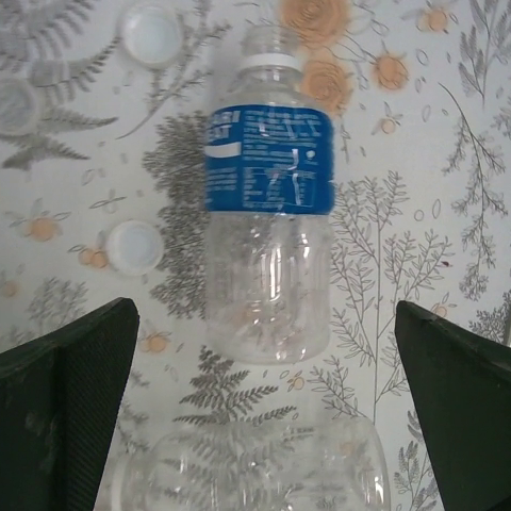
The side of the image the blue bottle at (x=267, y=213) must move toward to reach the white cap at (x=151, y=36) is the left.
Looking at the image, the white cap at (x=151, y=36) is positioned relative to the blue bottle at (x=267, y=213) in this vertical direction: up.
